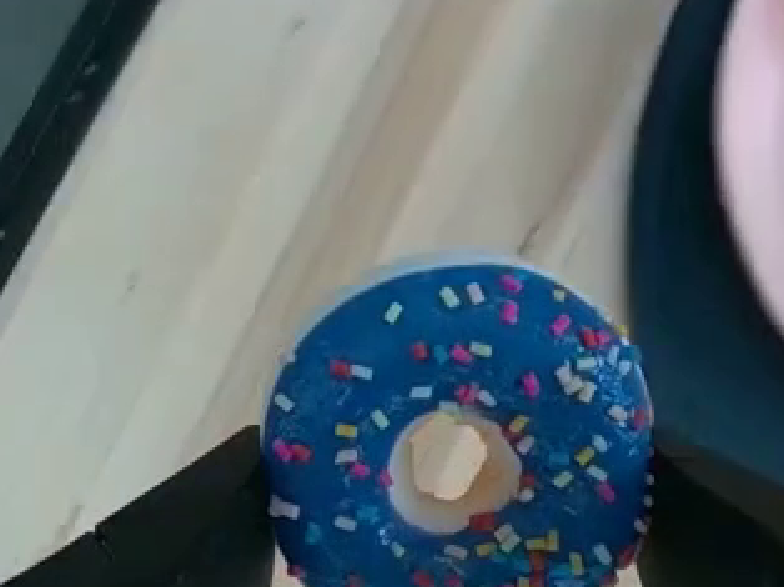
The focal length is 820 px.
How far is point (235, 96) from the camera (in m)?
0.243
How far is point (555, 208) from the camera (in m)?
0.234
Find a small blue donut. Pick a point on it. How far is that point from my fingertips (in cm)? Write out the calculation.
Where the fingertips would meet: pixel (470, 473), depth: about 10.9 cm
Small blue donut: pixel (470, 338), depth: about 8.9 cm
Ahead = object depth - fingertip depth = 8.9 - 10.9 = -2.0 cm
Right of the fingertips: about -0.2 cm
Down from the fingertips: about -1.8 cm
Total distance = sqrt(ahead^2 + right^2 + down^2) = sqrt((-2.0)^2 + (-0.2)^2 + (-1.8)^2) = 2.7 cm
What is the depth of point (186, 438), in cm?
23.1
